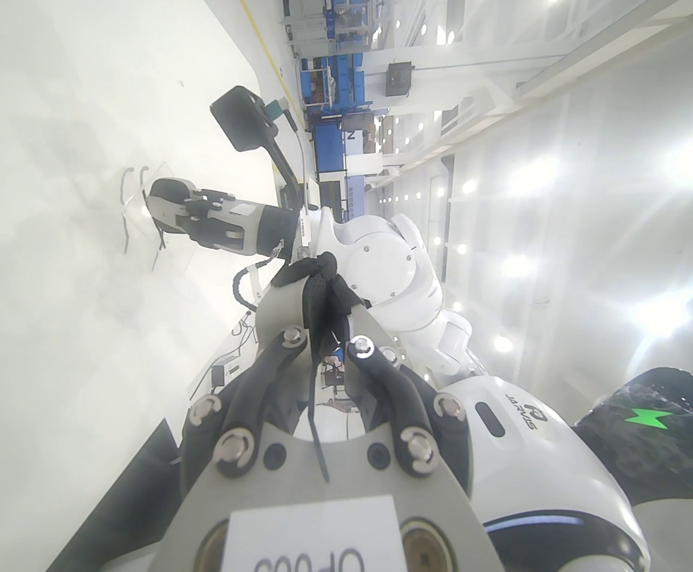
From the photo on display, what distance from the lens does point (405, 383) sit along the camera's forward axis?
0.254ft

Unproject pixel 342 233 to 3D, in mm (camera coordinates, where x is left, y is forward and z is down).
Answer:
(-10, 267, -56)

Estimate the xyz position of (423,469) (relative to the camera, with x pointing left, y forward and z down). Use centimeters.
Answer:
(-2.1, 5.6, 4.3)

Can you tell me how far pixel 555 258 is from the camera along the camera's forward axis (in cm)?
381.5

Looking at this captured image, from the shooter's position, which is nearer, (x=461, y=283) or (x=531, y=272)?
(x=531, y=272)

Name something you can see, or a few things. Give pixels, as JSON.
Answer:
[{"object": "zip tie", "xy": [315, 428]}]

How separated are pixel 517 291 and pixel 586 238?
1293 millimetres

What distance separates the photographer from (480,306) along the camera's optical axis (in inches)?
204.09

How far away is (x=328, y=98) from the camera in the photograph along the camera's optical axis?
513.1 cm

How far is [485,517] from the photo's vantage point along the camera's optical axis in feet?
1.179

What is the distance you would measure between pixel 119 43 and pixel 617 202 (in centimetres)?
485.9

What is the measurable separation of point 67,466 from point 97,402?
47 millimetres

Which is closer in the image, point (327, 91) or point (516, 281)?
point (516, 281)

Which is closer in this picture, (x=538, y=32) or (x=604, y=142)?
(x=604, y=142)

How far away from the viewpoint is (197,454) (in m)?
0.064

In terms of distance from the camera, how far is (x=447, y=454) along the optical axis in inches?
2.51

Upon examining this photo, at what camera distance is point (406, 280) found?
0.851 feet

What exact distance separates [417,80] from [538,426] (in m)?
5.832
